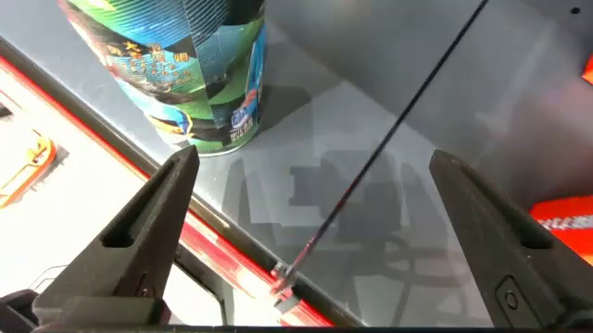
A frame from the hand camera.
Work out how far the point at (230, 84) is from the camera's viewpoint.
116 mm
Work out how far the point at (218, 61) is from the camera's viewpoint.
100 mm
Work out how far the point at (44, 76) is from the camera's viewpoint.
193 mm
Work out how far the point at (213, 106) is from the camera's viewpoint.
125 mm
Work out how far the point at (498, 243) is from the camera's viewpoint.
82 mm
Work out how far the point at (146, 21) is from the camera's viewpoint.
77 mm
